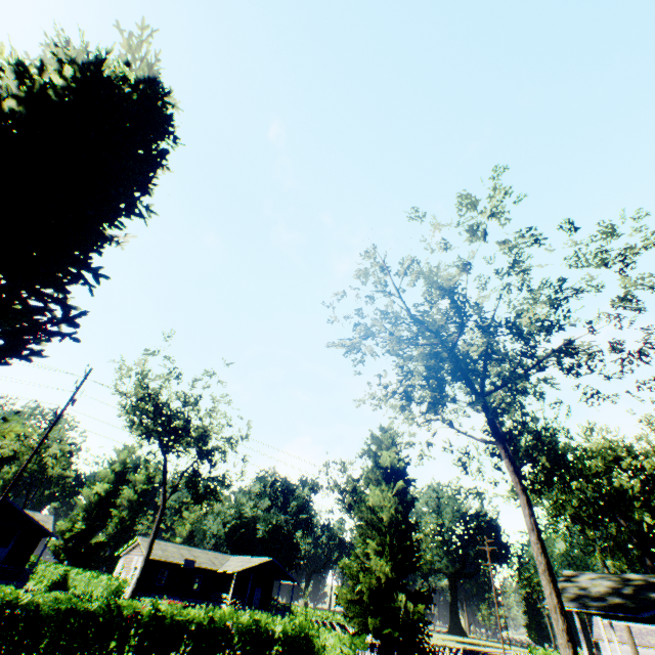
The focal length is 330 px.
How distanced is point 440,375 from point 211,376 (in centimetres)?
2226

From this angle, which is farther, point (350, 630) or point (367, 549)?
point (350, 630)

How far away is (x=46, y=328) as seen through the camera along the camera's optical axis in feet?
29.1

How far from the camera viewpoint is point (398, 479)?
27359 mm

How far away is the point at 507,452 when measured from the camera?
17.0 metres

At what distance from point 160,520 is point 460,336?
32.5 m

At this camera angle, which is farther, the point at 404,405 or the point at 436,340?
the point at 404,405

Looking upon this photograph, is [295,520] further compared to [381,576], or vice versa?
[295,520]

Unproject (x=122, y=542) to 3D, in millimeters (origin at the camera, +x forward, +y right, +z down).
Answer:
(67750, -42450, 44567)

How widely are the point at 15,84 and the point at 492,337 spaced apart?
18.3 m

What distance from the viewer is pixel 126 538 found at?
70.4 m

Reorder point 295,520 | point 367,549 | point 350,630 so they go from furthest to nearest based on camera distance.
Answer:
point 295,520
point 350,630
point 367,549

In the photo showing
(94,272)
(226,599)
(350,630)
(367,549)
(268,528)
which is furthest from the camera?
(268,528)

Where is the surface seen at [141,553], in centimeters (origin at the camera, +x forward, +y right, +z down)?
(4309, -2444, 2969)

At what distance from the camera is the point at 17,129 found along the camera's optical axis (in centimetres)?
827

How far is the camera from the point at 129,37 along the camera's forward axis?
487 inches

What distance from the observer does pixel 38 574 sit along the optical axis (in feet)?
141

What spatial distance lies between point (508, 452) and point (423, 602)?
1400cm

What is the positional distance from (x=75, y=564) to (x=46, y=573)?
1029 inches

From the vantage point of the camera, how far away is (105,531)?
6981 cm

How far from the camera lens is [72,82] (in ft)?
33.6

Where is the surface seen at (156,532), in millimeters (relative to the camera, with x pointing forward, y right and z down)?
(30906, -16177, 19365)

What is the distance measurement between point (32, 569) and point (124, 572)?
1934 centimetres
